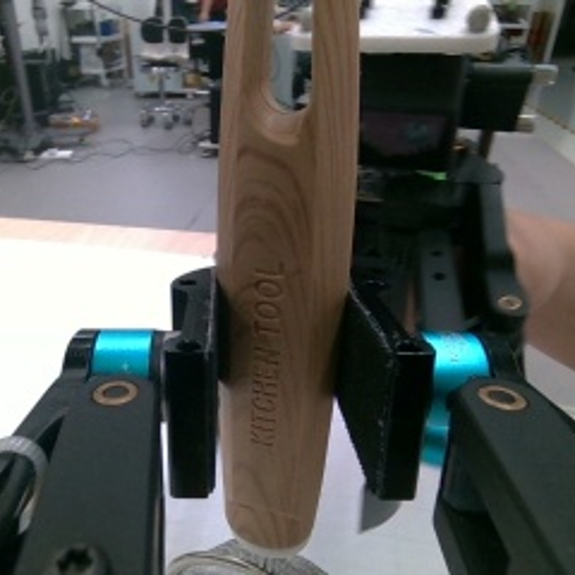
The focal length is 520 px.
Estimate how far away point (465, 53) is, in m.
0.128
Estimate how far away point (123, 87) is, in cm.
508.0
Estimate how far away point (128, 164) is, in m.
3.112
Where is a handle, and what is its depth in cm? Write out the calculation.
Location: (288, 298)
Edges: (221, 281), (345, 287)
Size in the image = sqrt((345 - 221)^2 + (287 - 281)^2) = 124 px
Actual size: about 2.2 cm
Depth = focal length * actual size / size in the image = 520 * 2.2 / 124 = 9.2 cm
